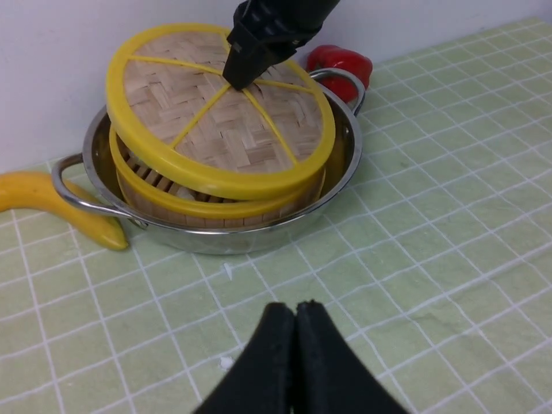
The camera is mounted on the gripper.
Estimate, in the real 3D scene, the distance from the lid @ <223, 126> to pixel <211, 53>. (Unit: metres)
Looks like 0.089 metres.
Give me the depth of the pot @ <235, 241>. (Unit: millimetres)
Estimated at 462 millimetres.
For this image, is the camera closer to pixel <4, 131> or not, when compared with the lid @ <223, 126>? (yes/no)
No
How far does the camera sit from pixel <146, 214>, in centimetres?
Depth: 46.6 centimetres.
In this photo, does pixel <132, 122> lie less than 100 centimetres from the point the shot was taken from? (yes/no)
Yes
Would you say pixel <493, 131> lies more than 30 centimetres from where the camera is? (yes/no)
Yes
